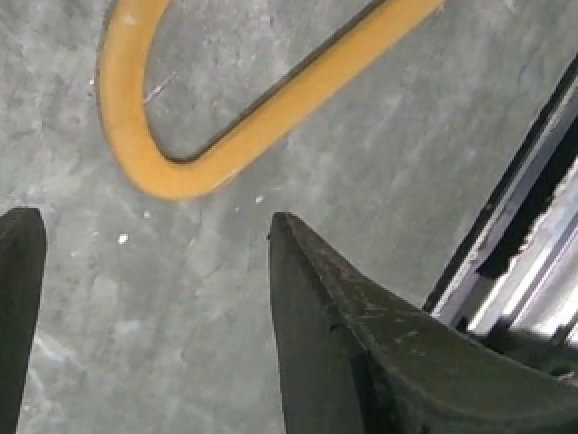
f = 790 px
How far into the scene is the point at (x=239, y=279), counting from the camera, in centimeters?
26.5 cm
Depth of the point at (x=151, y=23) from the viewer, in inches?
8.2 in
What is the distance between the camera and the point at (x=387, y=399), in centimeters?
7.7 cm
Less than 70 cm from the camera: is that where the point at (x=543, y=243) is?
yes
